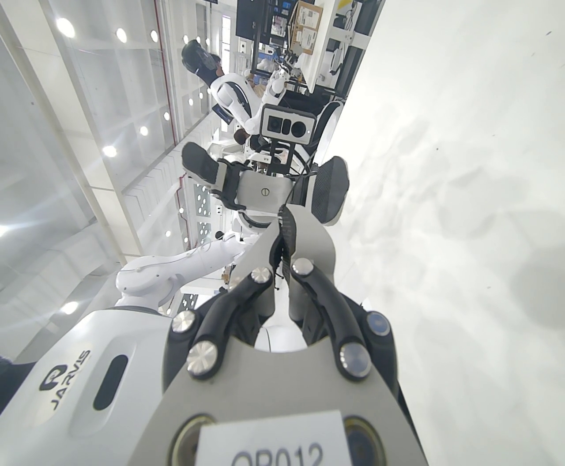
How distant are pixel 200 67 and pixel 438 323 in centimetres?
194.0

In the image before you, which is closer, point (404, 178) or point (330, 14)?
point (404, 178)

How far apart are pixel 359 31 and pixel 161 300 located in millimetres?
2597

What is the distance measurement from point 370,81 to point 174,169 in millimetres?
5871

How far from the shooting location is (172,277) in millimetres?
538

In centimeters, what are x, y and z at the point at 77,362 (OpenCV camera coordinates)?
(-33.7, 22.6, 30.8)

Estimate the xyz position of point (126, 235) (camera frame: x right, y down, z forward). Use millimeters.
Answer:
(-3495, 288, 4220)

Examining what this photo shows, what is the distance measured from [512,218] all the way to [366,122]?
0.29 m

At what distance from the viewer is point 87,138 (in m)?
3.08

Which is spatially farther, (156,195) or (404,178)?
(156,195)

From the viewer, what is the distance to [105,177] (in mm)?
3473

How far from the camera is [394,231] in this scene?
256mm

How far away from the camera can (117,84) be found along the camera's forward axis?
11.895 ft

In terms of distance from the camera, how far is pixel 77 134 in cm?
302.5

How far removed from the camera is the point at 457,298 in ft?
0.56

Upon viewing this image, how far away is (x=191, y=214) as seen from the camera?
5.76 meters

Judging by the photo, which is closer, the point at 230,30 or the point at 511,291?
the point at 511,291

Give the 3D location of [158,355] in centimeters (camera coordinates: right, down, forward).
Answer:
(-23.2, 24.1, 35.1)

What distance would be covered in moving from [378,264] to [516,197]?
15.7 cm

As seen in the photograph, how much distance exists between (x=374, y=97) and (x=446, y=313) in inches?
13.70

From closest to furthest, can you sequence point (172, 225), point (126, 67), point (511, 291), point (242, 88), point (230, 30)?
1. point (511, 291)
2. point (242, 88)
3. point (126, 67)
4. point (230, 30)
5. point (172, 225)

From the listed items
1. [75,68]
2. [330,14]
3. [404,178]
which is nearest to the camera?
[404,178]

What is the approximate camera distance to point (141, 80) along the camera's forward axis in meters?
4.07
